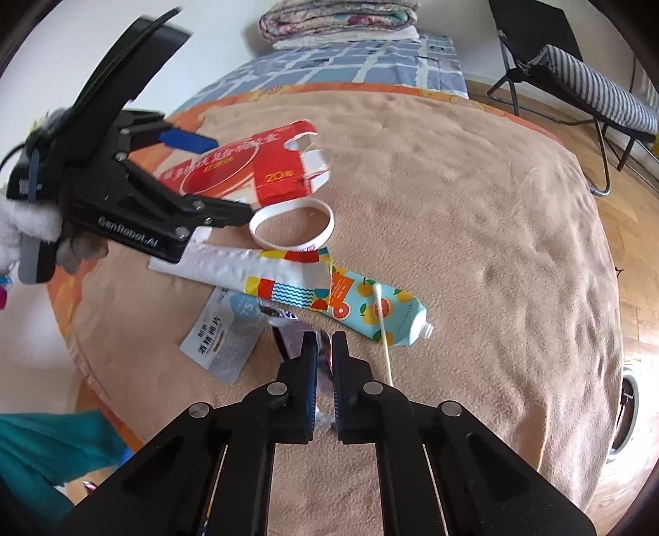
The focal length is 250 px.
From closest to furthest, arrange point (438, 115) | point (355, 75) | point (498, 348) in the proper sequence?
point (498, 348), point (438, 115), point (355, 75)

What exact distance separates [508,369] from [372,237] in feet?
0.471

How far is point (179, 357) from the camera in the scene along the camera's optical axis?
0.176m

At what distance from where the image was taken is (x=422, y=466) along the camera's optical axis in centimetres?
4.2

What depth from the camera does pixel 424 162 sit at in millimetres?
225

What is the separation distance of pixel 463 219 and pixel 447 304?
7.9 cm

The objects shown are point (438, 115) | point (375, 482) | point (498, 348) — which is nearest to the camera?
point (375, 482)

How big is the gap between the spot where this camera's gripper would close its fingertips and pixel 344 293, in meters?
0.048

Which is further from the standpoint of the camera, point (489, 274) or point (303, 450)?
point (489, 274)

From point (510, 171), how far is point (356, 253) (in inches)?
7.93

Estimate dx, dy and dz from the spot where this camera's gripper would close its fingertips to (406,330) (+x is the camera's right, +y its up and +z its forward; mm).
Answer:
(48, 2, 15)

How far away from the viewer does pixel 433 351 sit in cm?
14.8

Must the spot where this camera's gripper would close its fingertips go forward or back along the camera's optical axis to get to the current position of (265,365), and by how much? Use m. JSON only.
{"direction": "forward", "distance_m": 0.033}

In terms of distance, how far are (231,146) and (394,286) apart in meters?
0.174

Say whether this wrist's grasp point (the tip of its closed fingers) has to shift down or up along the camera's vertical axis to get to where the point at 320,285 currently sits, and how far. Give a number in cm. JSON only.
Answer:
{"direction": "up", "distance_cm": 2.9}

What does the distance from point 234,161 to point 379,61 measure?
0.656 m

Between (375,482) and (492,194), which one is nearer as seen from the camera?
(375,482)

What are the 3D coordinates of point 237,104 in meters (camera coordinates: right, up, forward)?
(-0.163, 0.319, 0.382)

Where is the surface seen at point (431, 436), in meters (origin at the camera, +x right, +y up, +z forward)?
(0.031, -0.048, 0.059)

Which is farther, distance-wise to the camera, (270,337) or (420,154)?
(420,154)

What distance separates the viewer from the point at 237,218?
6.19 inches

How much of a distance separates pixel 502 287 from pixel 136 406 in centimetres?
33.0

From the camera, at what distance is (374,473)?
118 mm

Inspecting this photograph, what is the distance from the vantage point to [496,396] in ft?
0.401

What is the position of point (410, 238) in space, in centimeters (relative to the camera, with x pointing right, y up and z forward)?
(6.7, 2.8, 18.9)

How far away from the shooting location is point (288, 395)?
0.240 feet

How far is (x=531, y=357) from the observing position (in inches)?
5.02
